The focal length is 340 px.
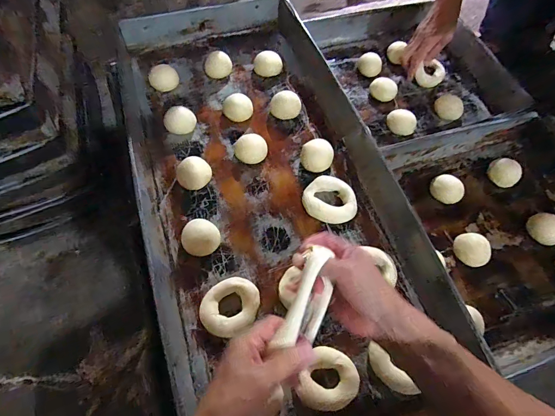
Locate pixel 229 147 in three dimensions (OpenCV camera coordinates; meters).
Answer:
(-0.088, -0.110, 0.621)

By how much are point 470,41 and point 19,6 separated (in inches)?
34.71

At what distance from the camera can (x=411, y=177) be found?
698mm

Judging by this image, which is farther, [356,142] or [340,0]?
[340,0]

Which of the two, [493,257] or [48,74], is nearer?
[48,74]

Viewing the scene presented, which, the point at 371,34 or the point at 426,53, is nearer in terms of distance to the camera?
the point at 426,53

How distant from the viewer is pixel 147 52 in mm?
727

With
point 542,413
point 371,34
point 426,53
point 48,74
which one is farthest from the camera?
point 371,34

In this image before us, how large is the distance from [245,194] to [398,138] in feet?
1.23

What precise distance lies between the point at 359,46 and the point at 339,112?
14.23 inches

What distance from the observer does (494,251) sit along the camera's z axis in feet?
2.08

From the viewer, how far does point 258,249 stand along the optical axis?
53.8cm

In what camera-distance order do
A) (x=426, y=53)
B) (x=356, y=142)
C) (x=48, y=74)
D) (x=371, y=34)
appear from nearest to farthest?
(x=48, y=74) < (x=356, y=142) < (x=426, y=53) < (x=371, y=34)

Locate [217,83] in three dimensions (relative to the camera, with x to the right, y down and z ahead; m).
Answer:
(-0.127, -0.258, 0.709)

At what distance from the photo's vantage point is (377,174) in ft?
1.85

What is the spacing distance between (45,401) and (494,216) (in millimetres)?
854

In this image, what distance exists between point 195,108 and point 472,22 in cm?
95.0

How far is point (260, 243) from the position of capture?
54.3cm

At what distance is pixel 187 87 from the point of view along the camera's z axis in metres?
0.70

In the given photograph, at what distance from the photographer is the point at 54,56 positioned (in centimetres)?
51.7

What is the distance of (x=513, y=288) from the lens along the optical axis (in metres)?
0.61

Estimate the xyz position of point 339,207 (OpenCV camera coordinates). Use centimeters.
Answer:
(9.8, -0.1, 56.1)

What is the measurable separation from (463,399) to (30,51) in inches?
24.63
